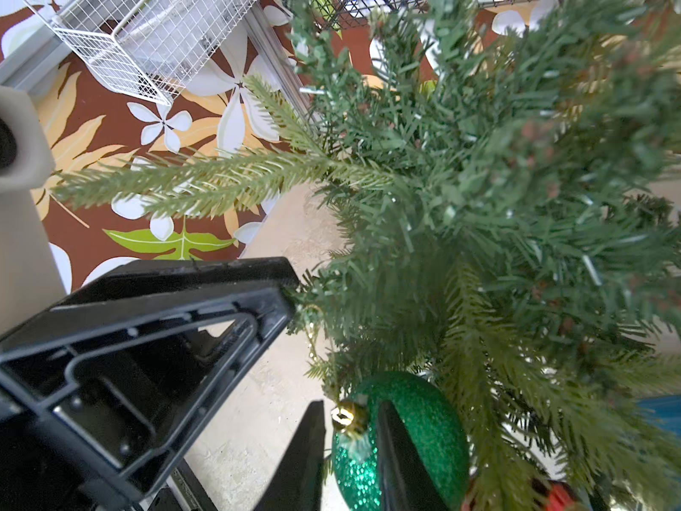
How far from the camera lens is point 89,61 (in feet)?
1.305

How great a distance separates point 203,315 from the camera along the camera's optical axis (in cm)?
9.7

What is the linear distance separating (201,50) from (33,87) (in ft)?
0.710

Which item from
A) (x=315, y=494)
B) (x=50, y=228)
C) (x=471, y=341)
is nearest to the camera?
(x=315, y=494)

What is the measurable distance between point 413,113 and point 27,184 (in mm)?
144

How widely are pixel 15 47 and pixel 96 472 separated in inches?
20.70

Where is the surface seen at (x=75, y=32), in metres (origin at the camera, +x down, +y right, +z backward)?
(-0.246, -0.314, -0.346)

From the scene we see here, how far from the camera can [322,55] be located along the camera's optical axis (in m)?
0.110

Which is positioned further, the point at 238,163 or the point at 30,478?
the point at 238,163

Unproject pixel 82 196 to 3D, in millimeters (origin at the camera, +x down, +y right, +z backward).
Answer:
(-22, -103, -117)

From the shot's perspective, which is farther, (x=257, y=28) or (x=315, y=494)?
(x=257, y=28)

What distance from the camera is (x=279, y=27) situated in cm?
57.9

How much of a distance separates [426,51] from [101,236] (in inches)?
22.97

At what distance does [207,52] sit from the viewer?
392 mm

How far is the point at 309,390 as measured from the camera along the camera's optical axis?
450 mm

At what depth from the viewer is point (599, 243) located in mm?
92

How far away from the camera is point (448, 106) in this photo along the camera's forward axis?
10.3cm
